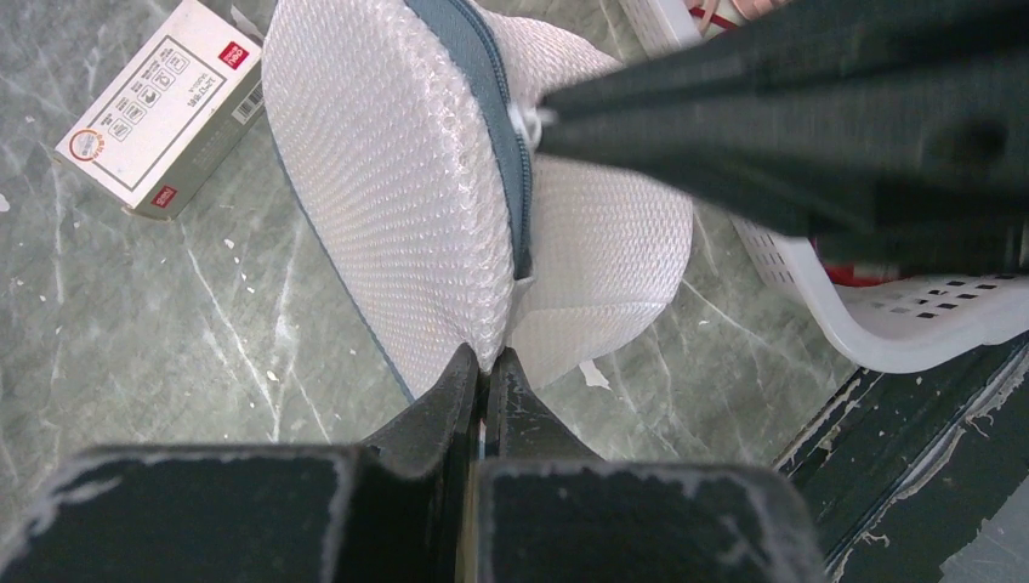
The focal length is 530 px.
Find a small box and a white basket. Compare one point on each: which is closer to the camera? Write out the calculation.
Small box: pixel (152, 139), depth ≈ 27.6 cm
White basket: pixel (902, 324), depth ≈ 22.9 cm
Compare the depths: 22.9 < 27.6
Closer: white basket
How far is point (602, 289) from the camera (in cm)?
15.3
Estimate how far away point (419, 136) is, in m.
0.12
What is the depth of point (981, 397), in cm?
31.9
